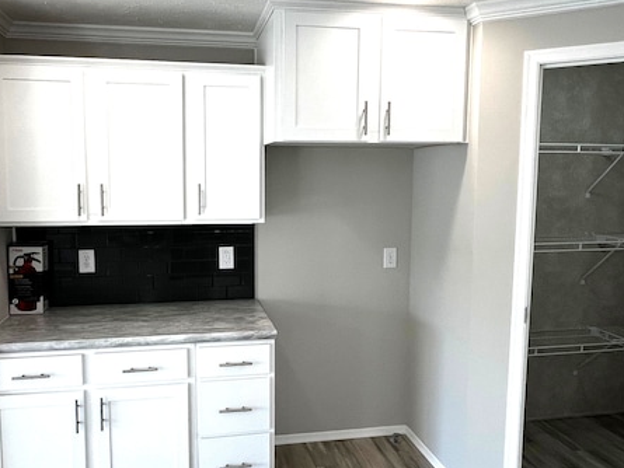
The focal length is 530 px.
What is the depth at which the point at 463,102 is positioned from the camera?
2586 millimetres

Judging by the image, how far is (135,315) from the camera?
267 centimetres

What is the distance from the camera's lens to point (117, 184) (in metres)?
2.50

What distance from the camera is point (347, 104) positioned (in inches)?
98.1

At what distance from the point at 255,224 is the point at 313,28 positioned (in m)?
1.15

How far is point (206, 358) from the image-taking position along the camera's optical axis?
2.45m

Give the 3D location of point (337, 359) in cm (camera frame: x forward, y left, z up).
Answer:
(325, -15, -76)

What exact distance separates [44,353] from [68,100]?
3.84 ft

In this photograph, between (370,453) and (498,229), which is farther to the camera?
(370,453)

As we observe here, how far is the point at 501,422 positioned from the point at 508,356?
328mm

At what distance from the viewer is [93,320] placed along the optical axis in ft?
8.41

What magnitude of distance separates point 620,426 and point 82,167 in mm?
3685

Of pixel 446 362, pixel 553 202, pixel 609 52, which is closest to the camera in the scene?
pixel 609 52

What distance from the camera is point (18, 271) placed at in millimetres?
2622

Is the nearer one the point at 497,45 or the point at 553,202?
the point at 497,45

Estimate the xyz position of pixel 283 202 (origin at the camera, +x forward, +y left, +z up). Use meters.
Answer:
(3.05, 0.17, 0.18)

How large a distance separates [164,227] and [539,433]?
2692 millimetres

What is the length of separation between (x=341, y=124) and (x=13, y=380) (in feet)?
6.15

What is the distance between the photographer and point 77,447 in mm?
2322

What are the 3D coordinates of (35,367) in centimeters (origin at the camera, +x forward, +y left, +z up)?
(225, 122, -59)

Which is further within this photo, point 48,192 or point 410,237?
point 410,237

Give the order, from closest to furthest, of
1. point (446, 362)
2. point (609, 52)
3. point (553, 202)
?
point (609, 52)
point (446, 362)
point (553, 202)

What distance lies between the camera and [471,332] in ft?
8.69
